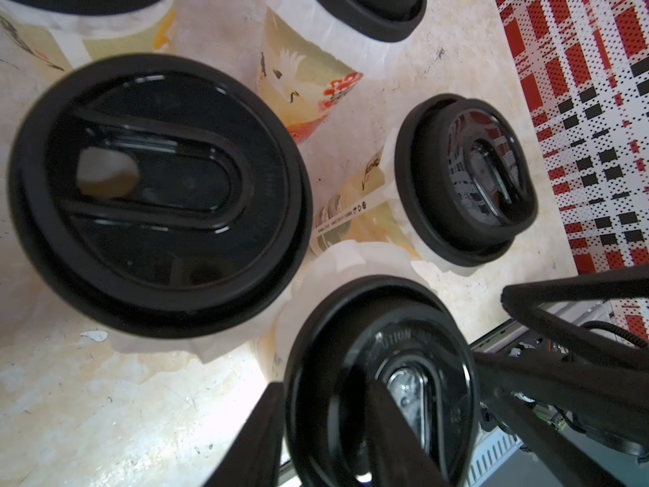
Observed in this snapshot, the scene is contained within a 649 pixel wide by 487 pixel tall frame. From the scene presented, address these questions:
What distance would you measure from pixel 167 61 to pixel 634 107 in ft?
2.307

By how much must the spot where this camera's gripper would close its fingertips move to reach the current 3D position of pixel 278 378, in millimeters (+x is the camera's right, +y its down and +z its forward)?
(-20, 7, 28)

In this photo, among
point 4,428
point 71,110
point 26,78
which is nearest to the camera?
point 71,110

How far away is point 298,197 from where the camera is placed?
0.094 meters

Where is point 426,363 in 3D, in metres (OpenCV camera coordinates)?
(0.038, 0.042, 0.103)

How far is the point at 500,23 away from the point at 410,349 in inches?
26.56

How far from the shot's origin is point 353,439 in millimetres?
92

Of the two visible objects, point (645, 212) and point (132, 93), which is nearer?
point (132, 93)

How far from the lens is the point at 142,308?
2.90 inches

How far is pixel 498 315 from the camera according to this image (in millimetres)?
405

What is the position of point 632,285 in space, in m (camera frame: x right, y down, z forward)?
(0.135, 0.017, 0.121)

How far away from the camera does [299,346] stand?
9.9 centimetres

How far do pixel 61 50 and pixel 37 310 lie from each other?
181mm

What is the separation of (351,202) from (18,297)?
0.248 metres

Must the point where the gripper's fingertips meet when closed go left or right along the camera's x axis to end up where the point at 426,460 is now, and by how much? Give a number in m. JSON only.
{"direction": "right", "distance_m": 0.023}

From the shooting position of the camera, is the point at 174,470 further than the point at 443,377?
Yes

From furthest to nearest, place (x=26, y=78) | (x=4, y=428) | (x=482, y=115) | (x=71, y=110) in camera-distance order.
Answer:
(x=26, y=78) > (x=4, y=428) > (x=482, y=115) > (x=71, y=110)

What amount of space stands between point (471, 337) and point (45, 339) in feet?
1.455

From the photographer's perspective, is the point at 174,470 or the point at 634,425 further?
the point at 174,470

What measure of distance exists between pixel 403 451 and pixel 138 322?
76 mm

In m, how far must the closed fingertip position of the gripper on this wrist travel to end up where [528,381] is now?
0.076

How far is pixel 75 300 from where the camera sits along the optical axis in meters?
0.074

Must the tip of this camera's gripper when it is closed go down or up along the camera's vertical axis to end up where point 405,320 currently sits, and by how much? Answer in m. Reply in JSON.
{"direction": "up", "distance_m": 0.023}

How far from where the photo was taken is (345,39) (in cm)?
13.1

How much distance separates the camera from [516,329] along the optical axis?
1.307 feet

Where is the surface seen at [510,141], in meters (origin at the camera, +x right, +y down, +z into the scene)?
(0.103, -0.053, 0.152)

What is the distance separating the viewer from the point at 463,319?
1.228ft
